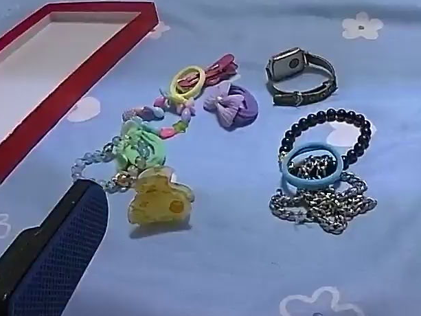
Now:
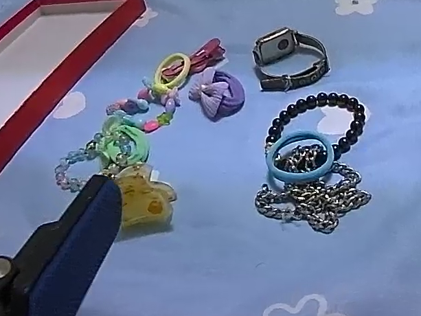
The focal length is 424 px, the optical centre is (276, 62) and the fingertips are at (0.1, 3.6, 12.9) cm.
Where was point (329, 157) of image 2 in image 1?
[338, 166]
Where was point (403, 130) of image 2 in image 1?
[407, 145]
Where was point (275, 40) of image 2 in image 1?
[287, 59]
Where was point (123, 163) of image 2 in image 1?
[142, 165]
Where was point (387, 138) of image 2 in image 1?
[391, 151]
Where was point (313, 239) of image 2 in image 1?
[324, 239]
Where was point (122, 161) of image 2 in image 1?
[141, 163]
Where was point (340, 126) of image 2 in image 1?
[348, 139]
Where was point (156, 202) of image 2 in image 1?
[177, 202]
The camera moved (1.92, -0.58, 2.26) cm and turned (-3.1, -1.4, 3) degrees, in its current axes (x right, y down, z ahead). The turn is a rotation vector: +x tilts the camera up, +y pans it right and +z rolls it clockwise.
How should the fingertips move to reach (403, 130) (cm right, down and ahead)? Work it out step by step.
In image 1: (407, 145)
Lens distortion: too large to triangulate
Depth by eye ≈ 25.6 cm
Right of the camera ≈ 8.0 cm
Down from the camera ≈ 4.3 cm
Offset = (right, down, depth) − fingertips = (8.0, 4.3, 25.6) − (0.1, 3.6, 12.9) = (7.9, 0.7, 12.7) cm
If I closed now, would that point be between the fingertips? no
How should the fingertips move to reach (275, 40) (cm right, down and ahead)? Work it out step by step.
In image 1: (287, 59)
Lens distortion: small
With the camera's turn undone = (287, 59) rotated by (3.1, 1.4, -3) degrees = (297, 35)
Disparity in x = 297 − 275 = 22 px
Pixels from centre = 297 − 276 = 21 px
Depth = (focal length × move right − pixels from centre × move ahead) / disparity = (424 × 1.92 − 21 × 2.26) / 22 = (814.08 − 47.46) / 22 = 766.62 / 22 = 34.8 cm
Right of the camera = (x − centre x) × depth / focal length = (275 − 276) × 34.8 / 424 = -0.1 cm
Down from the camera = (y − centre y) × depth / focal length = (40 − 62) × 34.8 / 424 = -1.8 cm
Offset = (right, down, depth) − fingertips = (-0.1, -1.8, 34.8) − (0.1, 3.6, 12.9) = (-0.2, -5.4, 21.9) cm
If I closed now, would that point be between the fingertips? no
